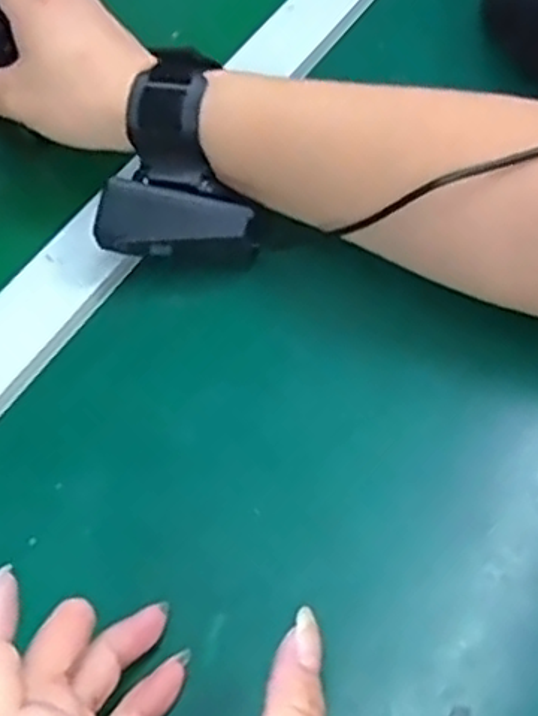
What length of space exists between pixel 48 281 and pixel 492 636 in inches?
10.25

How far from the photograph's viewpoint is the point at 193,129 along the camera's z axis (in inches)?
14.89

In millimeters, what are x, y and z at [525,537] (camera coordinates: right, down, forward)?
(103, 72, 333)

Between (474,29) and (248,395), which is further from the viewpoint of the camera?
(474,29)

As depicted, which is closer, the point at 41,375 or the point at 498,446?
the point at 498,446

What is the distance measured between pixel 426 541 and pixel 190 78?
0.737 feet

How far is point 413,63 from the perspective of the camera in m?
0.497

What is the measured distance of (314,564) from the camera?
337mm

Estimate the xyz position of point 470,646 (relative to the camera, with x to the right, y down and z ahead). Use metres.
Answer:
(0.075, 0.107, 0.314)

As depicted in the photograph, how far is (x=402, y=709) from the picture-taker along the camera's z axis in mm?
307

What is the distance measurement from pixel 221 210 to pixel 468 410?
14.3 cm

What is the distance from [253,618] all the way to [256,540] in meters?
0.029

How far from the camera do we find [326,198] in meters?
0.368

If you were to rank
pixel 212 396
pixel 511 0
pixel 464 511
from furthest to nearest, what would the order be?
pixel 511 0 > pixel 212 396 > pixel 464 511

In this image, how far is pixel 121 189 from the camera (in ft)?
1.298

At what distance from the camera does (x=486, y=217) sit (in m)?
0.337

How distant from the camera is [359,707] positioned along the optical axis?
0.310 metres

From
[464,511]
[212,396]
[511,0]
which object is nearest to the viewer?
[464,511]

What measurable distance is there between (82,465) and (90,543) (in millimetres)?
36

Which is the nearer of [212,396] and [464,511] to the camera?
[464,511]

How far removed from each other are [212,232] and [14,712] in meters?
0.215

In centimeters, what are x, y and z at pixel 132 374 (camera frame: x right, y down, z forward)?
(-6.0, 0.7, 39.0)

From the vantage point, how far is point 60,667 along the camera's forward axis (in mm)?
279
